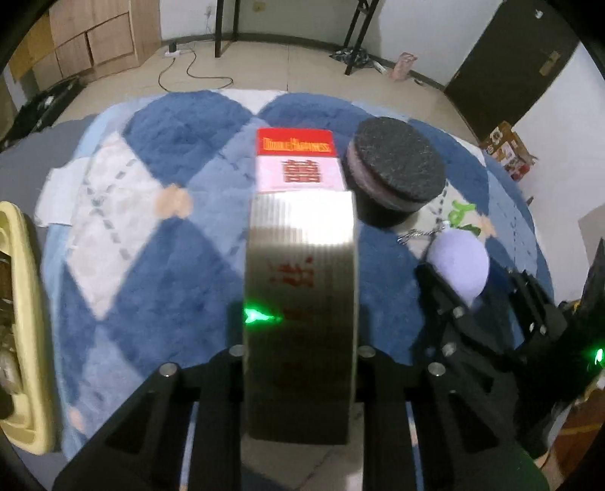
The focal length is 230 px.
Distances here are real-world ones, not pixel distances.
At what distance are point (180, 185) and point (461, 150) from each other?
1.038 feet

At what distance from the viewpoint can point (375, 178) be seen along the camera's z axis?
126 millimetres

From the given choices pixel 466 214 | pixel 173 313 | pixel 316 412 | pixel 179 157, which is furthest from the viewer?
pixel 466 214

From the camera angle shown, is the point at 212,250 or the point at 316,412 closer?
the point at 316,412

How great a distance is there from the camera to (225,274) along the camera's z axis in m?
0.14

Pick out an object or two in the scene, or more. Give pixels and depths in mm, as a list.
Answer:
- silver-and-red carton [301, 287]: 78 mm
- blue checked rug [166, 242]: 139 mm

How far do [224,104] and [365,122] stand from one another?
5.44 inches

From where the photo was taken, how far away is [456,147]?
0.744ft

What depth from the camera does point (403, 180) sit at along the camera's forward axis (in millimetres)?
124

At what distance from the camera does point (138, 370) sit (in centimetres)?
11.1

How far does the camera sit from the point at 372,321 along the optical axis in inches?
5.73

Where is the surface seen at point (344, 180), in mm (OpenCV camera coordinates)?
(30, -45, 147)

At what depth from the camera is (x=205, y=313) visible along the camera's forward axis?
13.1cm

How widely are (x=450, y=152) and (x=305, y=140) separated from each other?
0.632 feet

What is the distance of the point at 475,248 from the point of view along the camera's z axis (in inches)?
4.71

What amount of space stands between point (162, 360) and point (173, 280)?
54 millimetres

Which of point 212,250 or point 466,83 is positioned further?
point 466,83

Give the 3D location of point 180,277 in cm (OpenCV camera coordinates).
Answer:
(-7.5, 1.8, 13.4)
